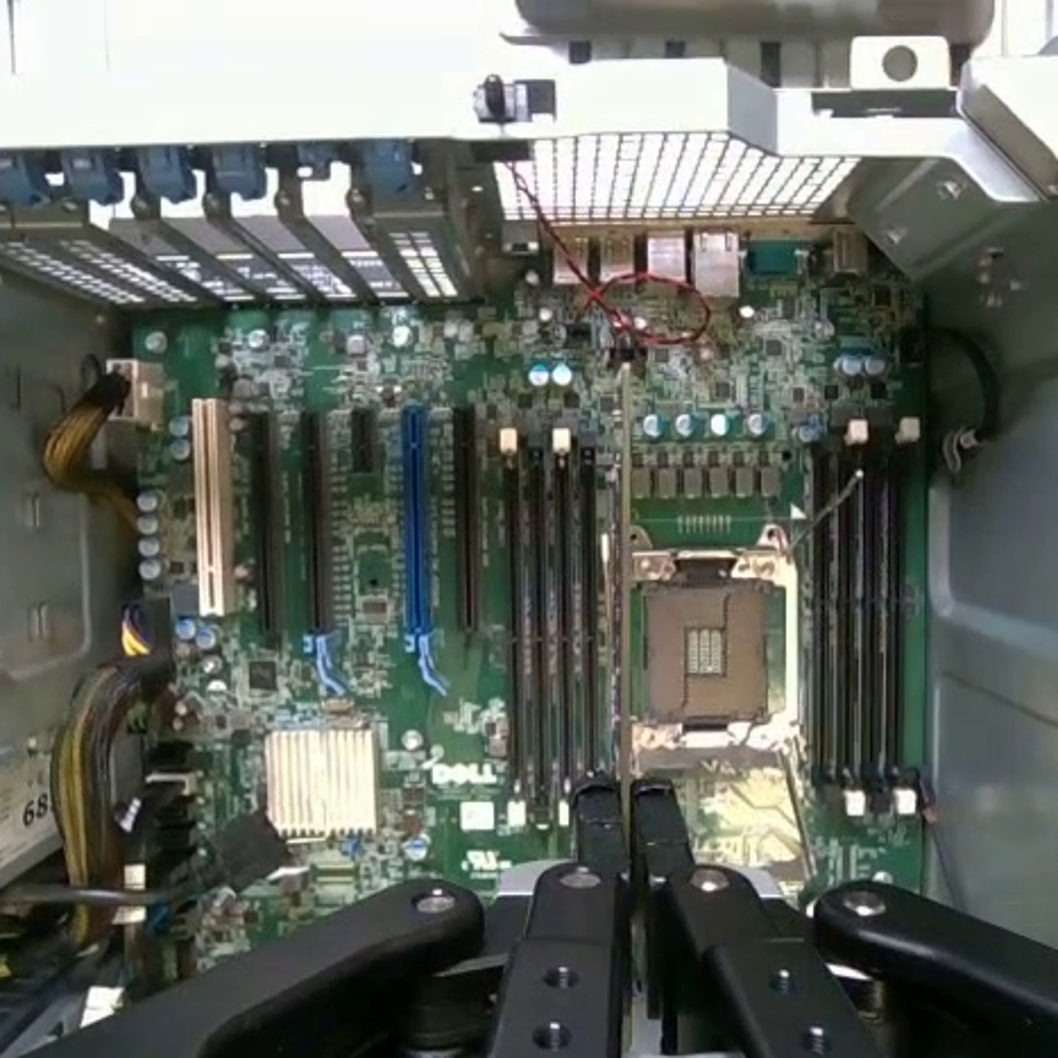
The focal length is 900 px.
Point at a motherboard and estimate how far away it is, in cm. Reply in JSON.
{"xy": [492, 553], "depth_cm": 36.4}
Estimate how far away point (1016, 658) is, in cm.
29.3
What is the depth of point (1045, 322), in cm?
26.9
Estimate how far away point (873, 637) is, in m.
0.363
